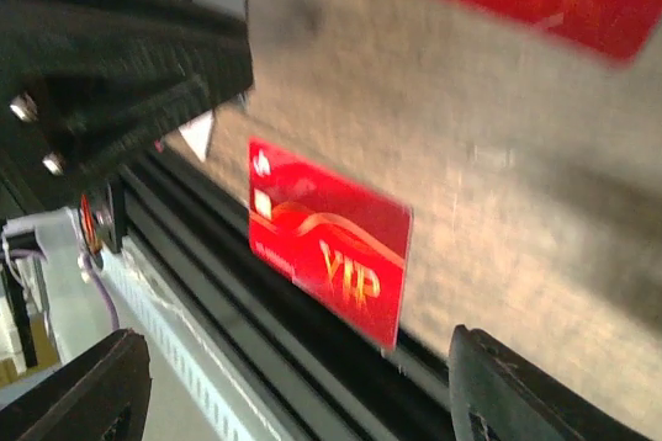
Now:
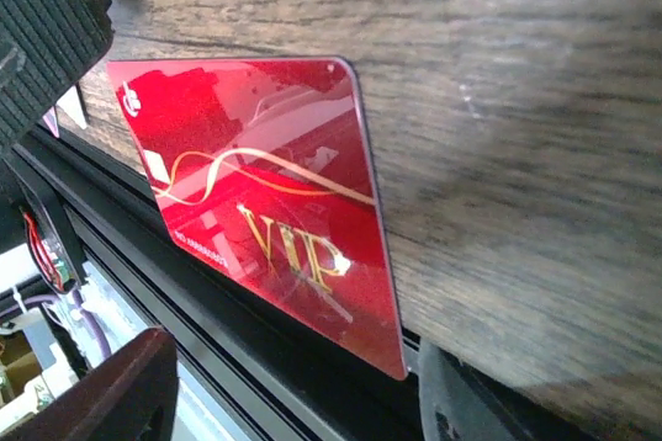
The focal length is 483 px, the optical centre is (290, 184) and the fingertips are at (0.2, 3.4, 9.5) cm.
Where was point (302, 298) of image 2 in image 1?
[345, 302]
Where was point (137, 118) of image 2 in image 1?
[261, 174]
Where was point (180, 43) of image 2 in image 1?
[314, 152]
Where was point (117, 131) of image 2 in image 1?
[234, 170]
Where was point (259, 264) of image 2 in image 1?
[321, 277]
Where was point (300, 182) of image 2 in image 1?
[368, 245]
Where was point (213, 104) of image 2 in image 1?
[326, 190]
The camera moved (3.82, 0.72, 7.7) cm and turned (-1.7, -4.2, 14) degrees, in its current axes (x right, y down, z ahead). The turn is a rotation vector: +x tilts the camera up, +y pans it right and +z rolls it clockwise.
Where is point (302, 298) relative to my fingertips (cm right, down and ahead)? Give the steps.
Same point in image 1: (345, 302)
Lens distortion: small
Without the rotation = (345, 302) rotated by (1.7, 4.2, -14) degrees = (406, 267)
Disparity in x = 406 - 302 = 104 px
Pixels from centre = 406 - 290 = 116 px
Depth = (focal length × move right - pixels from centre × move ahead) / disparity = (483 × 3.82 - 116 × 7.7) / 104 = (1845.06 - 893.2) / 104 = 951.86 / 104 = 9.2 cm
Right of the camera = (x - centre x) × depth / focal length = (302 - 290) × 9.2 / 483 = 0.2 cm
Down from the camera = (y - centre y) × depth / focal length = (298 - 184) × 9.2 / 483 = 2.2 cm
From the fingertips = (right, down, depth) - fingertips = (0.2, 2.2, 9.2) - (0.2, 3.4, 9.5) = (0.0, -1.2, -0.3) cm
Between the fingers? maybe
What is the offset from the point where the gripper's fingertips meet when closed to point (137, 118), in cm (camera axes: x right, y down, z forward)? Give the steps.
Same point in image 1: (261, 174)
Lens distortion: small
Without the rotation = (261, 174) rotated by (1.7, 4.2, -14) degrees = (293, 163)
Disparity in x = 293 - 137 = 156 px
Pixels from centre = 293 - 290 = 3 px
Depth = (focal length × move right - pixels from centre × move ahead) / disparity = (483 × 3.82 - 3 × 7.7) / 156 = (1845.06 - 23.1) / 156 = 1821.96 / 156 = 11.7 cm
Right of the camera = (x - centre x) × depth / focal length = (137 - 290) × 11.7 / 483 = -3.7 cm
Down from the camera = (y - centre y) × depth / focal length = (118 - 184) × 11.7 / 483 = -1.6 cm
From the fingertips = (right, down, depth) - fingertips = (-3.7, -1.6, 11.7) - (0.2, 3.4, 9.5) = (-3.9, -5.0, 2.2) cm
Between the fingers? no
